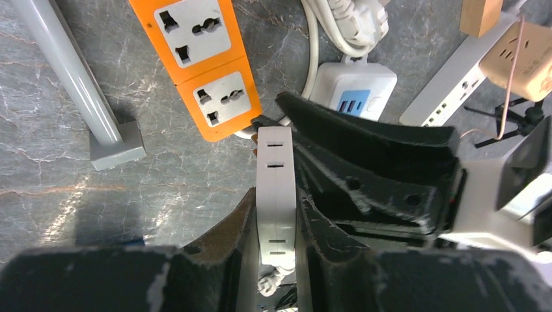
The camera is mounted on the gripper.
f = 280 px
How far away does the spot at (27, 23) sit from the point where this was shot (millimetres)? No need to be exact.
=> 127mm.
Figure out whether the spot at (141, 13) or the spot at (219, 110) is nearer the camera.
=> The spot at (141, 13).
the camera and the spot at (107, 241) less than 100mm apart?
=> No.
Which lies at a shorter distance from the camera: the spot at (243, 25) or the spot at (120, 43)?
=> The spot at (120, 43).
